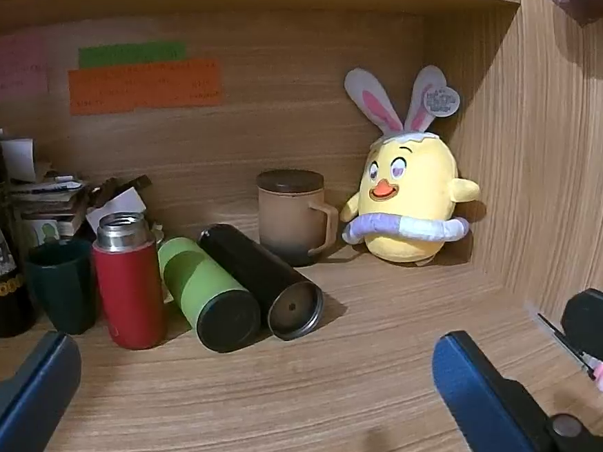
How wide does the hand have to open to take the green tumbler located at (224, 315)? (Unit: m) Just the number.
0.060

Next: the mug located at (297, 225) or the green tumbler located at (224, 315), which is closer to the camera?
green tumbler

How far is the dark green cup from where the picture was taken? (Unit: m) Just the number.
0.375

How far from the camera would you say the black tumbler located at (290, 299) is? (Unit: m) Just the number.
0.406

